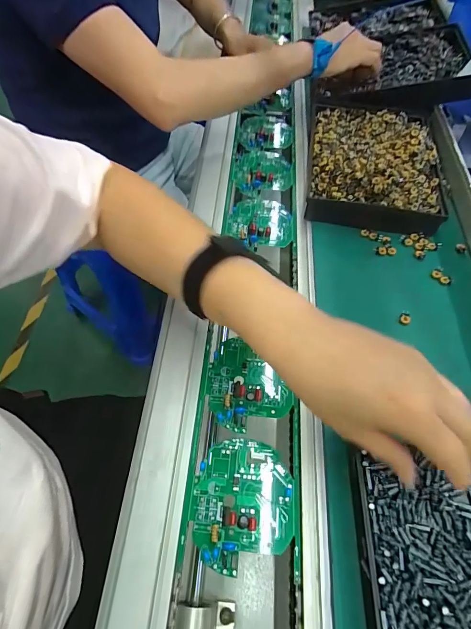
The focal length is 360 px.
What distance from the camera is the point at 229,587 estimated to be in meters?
0.352

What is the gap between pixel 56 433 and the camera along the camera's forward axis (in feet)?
1.589

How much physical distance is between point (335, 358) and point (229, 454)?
0.482 ft

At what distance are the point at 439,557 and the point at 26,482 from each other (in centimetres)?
32.5

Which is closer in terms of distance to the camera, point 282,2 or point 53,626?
point 53,626

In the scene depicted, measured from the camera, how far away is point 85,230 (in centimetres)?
28.3

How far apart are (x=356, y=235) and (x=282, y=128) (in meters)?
0.257

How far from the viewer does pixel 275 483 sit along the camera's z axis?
0.303m

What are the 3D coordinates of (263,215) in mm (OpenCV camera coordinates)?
(37, -133, 477)

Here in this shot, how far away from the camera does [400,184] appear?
1.420 ft

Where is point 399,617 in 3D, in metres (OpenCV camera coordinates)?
(0.106, 0.195, 0.230)

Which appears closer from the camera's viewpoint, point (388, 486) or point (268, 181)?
point (388, 486)

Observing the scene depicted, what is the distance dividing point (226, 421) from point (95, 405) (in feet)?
0.932

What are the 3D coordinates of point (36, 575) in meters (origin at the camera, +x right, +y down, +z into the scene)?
(-0.169, 0.221, 0.303)

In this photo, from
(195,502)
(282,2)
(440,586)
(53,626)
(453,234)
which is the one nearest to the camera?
(440,586)

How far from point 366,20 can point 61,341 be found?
1.302 m

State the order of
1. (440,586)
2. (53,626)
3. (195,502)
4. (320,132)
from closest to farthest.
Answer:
(440,586)
(195,502)
(53,626)
(320,132)

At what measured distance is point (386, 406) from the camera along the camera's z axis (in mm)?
204

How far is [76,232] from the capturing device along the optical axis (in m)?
0.271

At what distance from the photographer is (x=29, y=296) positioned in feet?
4.266

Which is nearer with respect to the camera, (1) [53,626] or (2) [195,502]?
(2) [195,502]

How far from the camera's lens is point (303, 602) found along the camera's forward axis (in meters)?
0.261

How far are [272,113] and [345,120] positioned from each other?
12.5 cm
